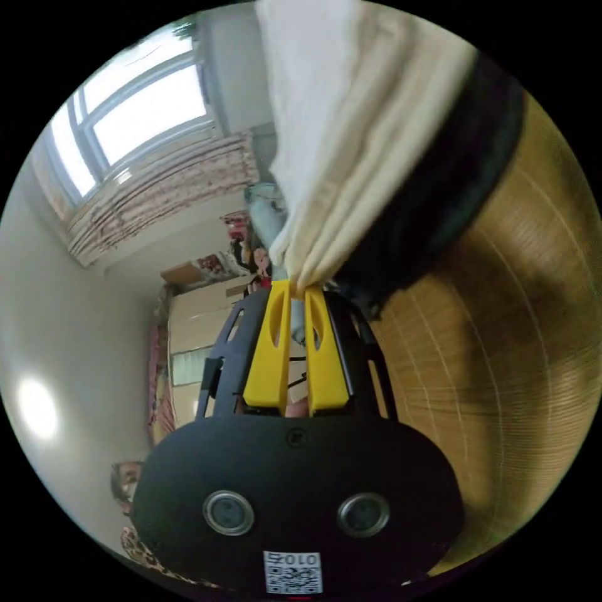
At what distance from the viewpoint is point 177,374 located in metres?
2.038

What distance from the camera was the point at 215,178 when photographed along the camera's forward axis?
47.55 inches

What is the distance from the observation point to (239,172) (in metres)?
1.223

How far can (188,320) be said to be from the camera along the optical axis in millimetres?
2354

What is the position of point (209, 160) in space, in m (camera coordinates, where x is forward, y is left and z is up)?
(1.085, 0.790, 1.277)

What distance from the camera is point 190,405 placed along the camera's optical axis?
1877 millimetres

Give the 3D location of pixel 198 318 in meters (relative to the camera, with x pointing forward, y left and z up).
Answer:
(2.367, 1.513, -0.157)

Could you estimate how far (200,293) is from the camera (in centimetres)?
253.8

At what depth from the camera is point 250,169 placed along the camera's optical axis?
48.17 inches

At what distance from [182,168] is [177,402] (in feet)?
9.064

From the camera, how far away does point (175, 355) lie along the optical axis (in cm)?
214.0

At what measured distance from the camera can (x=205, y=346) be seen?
220.1 cm

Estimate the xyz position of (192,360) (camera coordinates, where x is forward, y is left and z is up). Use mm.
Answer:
(2114, 1499, -740)
